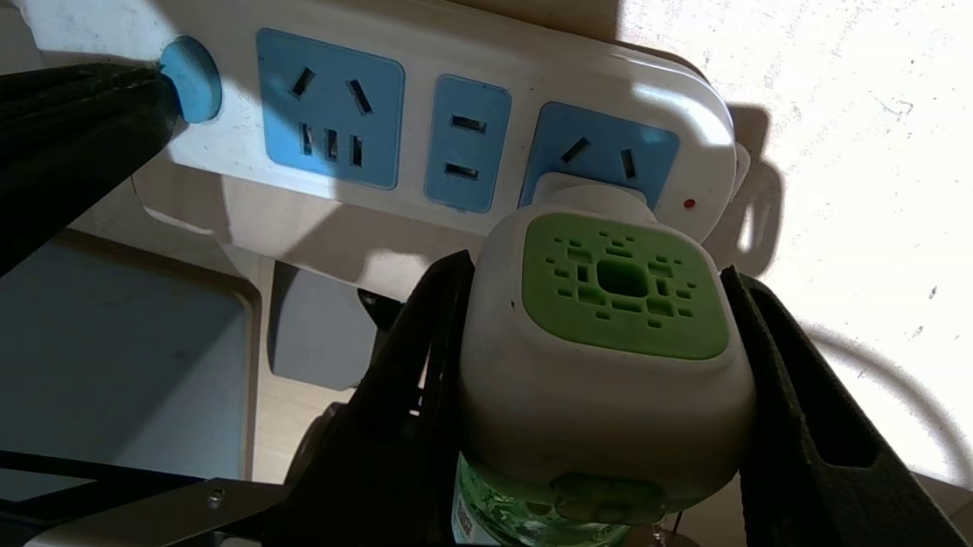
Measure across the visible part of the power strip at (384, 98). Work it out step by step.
Real size: about 18.4 cm
Opposite edges: (26, 15), (739, 182)
Size in the image = sqrt((739 - 26)^2 + (182 - 15)^2) = 732 px
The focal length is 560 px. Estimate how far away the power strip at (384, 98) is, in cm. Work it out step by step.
Distance from the camera = focal length * real size / size in the image = 560 * 18.4 / 732 = 14.1 cm
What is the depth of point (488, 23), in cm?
13.6
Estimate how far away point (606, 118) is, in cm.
13.2
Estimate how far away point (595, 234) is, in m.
0.100
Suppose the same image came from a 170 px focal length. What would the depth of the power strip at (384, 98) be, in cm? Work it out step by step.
Distance from the camera = focal length * real size / size in the image = 170 * 18.4 / 732 = 4.3 cm
